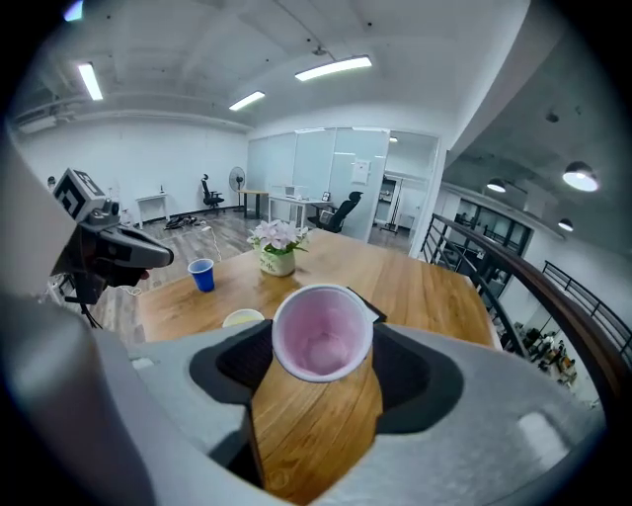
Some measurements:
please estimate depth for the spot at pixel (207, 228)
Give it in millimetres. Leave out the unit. 2823
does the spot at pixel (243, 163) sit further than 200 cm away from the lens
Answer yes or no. yes
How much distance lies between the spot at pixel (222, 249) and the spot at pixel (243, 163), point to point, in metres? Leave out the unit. 3.813
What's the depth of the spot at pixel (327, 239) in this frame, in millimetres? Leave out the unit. 880
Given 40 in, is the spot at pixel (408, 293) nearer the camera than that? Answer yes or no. yes
